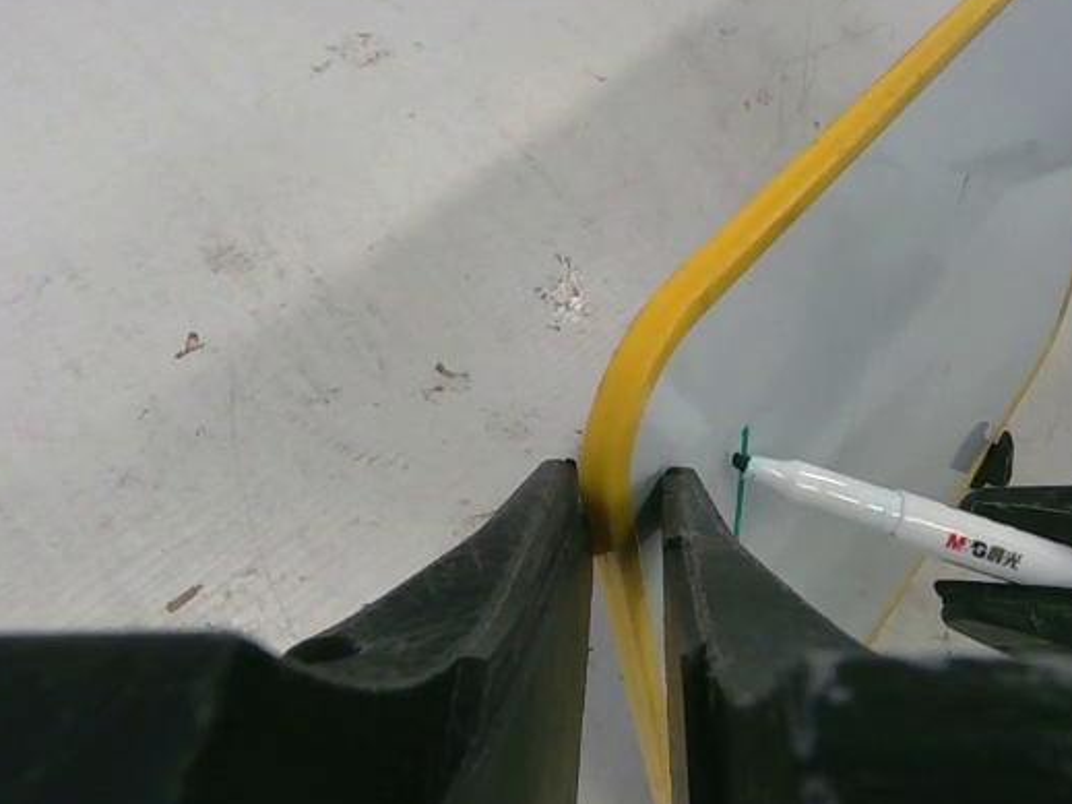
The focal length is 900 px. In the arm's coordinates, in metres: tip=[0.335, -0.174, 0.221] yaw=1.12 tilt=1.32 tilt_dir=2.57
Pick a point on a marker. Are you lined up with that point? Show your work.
Marker: pixel (969, 540)
Going straight down, the gripper lands at: (621, 482)
Error right in the image ≈ 0.065 m
Error up in the image ≈ -0.005 m
Image right, in the arm's axes = (cos(yaw), sin(yaw)) = (cos(1.12), sin(1.12)) = (0.436, 0.900)
Image up, in the arm's axes = (-sin(yaw), cos(yaw)) = (-0.900, 0.436)
Move = error right × image right + error up × image up = 0.065 × (0.436, 0.900) + (-0.005) × (-0.900, 0.436) = (0.033, 0.056) m
Target = tip + move = (0.335, -0.174) + (0.033, 0.056) = (0.368, -0.118) m
Length of the move = √(0.033² + 0.056²) = 0.065 m
Lined up (within 0.02 m)? 0.065 ≥ 0.02, so no
